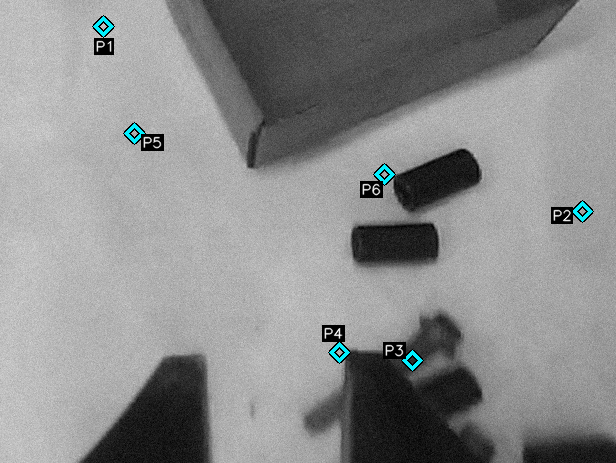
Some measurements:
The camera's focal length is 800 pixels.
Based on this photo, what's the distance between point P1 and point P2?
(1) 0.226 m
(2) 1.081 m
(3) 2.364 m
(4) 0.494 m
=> 1
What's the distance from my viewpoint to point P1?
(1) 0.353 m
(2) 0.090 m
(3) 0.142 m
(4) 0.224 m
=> 1
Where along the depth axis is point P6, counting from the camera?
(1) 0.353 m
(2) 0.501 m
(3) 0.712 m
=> 1
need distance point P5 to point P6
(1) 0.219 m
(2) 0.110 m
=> 2
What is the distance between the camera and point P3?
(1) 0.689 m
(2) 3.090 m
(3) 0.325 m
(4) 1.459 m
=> 3
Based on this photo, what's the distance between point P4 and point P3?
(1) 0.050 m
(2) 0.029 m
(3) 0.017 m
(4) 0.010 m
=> 2
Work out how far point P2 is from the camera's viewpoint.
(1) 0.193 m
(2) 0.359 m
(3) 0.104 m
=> 2
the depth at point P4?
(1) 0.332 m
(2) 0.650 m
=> 1
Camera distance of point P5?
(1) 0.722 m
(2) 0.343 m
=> 2
